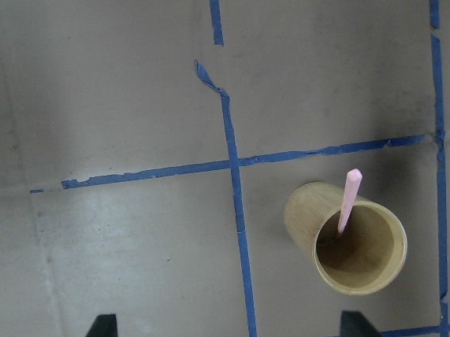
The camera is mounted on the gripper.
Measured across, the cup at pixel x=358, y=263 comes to 0.075 metres.
